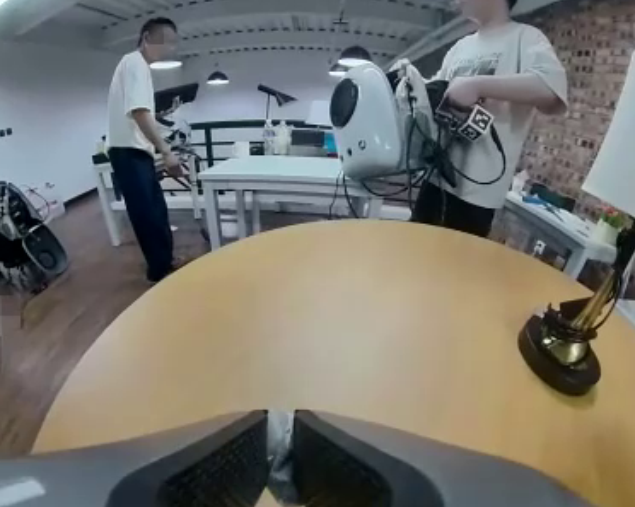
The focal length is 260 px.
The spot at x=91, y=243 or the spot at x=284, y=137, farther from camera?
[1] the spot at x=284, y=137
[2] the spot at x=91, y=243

2

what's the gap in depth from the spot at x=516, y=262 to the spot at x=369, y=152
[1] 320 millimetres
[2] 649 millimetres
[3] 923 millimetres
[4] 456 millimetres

1

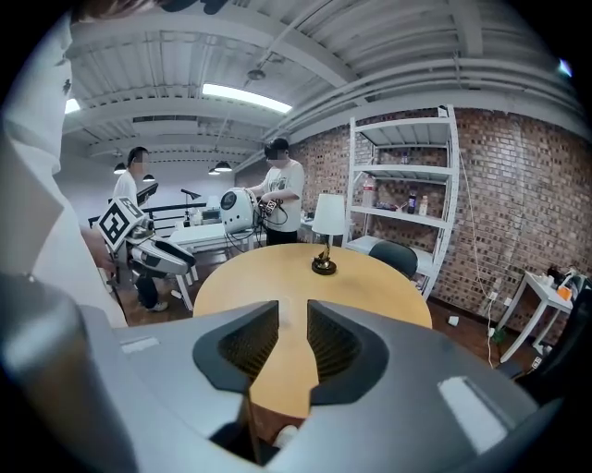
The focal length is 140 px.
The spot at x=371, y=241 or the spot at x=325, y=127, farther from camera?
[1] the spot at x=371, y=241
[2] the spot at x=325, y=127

2

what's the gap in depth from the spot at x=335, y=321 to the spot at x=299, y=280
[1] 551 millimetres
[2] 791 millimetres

1

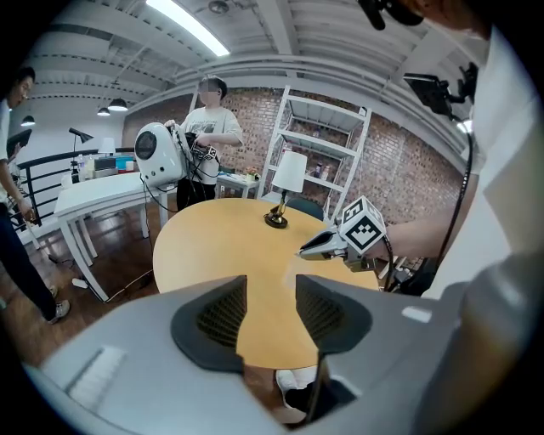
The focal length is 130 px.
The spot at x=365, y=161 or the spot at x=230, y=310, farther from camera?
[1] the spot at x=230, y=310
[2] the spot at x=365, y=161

2

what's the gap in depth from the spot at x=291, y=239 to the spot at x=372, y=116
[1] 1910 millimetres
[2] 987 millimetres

2

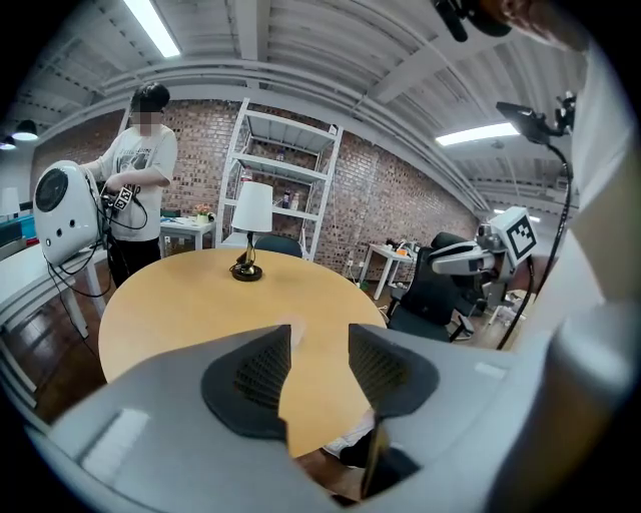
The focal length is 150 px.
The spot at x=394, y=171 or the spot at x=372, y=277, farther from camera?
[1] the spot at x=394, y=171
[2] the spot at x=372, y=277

2

